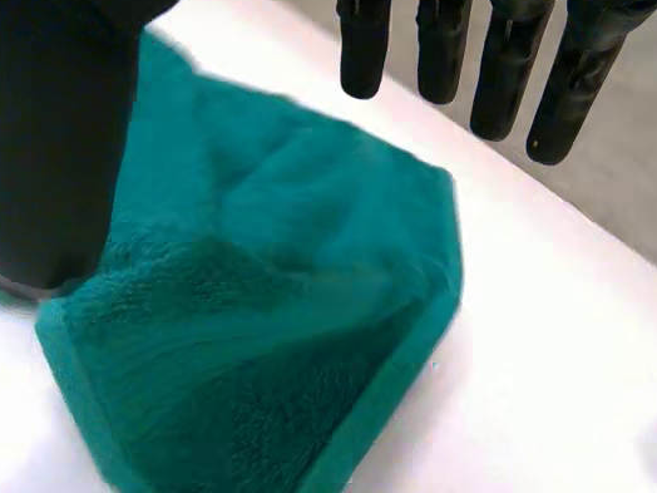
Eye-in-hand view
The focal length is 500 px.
From the viewpoint, the spot at (651, 228) is farther than the spot at (62, 345) by approximately 39.2 cm.
From the viewpoint, the spot at (472, 450) is farther than the spot at (31, 326) by approximately 3.6 cm.
From the viewpoint, the spot at (478, 43) is farther than the spot at (636, 489) by approximately 38.7 cm.
The spot at (524, 336) is at a depth of 31.2 cm.
Going straight from the spot at (478, 43) to the spot at (651, 228) covers 31.2 cm.
Straight-line distance, the spot at (31, 326) to the spot at (524, 336): 26.9 cm.
